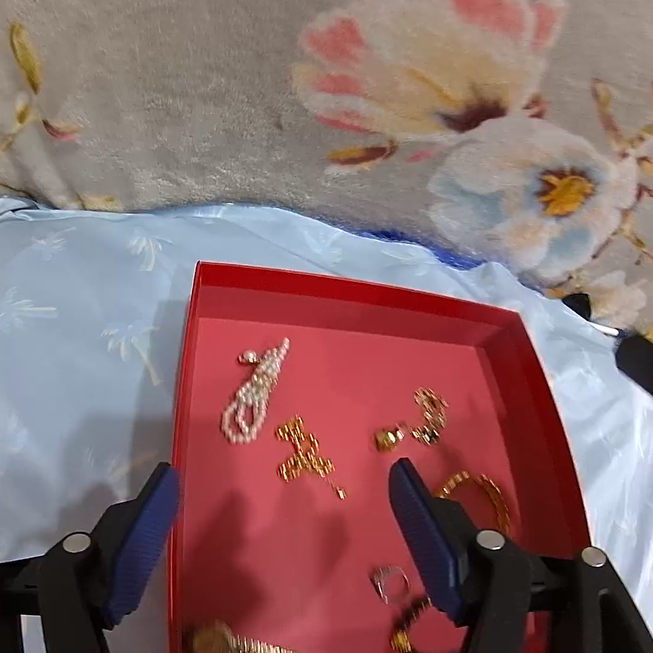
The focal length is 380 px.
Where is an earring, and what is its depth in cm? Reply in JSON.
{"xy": [244, 416], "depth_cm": 21.4}
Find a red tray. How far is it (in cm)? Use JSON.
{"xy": [275, 558], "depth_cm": 17.6}
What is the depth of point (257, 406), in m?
0.215
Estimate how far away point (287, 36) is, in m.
0.187
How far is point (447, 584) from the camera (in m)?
0.067
